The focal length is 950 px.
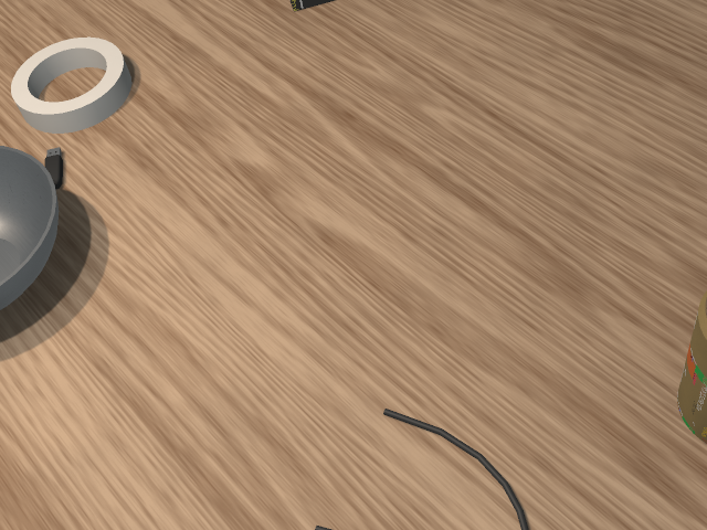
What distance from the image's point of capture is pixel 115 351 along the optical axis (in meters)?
0.710

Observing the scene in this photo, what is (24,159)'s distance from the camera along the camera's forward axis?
0.771 m

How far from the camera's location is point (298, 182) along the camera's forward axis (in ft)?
2.598

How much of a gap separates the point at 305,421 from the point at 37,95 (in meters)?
0.458

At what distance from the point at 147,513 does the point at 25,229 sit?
290 millimetres

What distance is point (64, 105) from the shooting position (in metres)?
0.859

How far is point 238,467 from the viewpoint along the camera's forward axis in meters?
0.636

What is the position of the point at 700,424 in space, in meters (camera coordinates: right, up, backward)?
(0.214, -0.098, -0.585)

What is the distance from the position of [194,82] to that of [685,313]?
1.606ft

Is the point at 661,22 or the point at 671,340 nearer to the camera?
the point at 671,340

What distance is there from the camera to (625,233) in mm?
712

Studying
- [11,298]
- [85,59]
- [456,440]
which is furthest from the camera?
[85,59]

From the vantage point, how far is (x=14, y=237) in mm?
791

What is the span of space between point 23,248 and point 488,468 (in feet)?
1.389

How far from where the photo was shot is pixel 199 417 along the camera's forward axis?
0.664 meters

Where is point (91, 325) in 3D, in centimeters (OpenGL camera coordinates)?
(-20.1, -4.6, -72.9)

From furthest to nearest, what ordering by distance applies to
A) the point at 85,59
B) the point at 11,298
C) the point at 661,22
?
1. the point at 85,59
2. the point at 661,22
3. the point at 11,298

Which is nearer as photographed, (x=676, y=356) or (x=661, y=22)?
(x=676, y=356)

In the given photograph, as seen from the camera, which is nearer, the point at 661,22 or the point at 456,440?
the point at 456,440

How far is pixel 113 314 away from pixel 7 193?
0.158 metres

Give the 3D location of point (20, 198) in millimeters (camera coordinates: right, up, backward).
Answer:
(-278, 56, -793)

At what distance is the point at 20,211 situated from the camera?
795 mm

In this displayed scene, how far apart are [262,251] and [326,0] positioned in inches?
12.40
